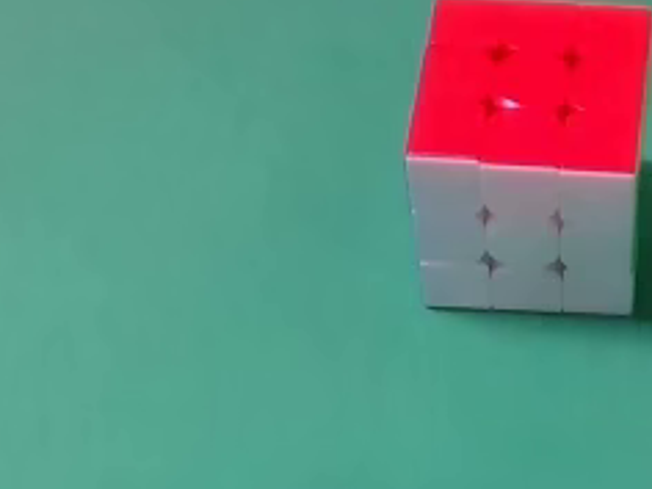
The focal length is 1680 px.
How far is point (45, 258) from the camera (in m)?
0.461
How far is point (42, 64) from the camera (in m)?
0.500
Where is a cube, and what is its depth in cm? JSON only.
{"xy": [534, 87], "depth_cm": 40.7}
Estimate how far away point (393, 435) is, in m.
0.424
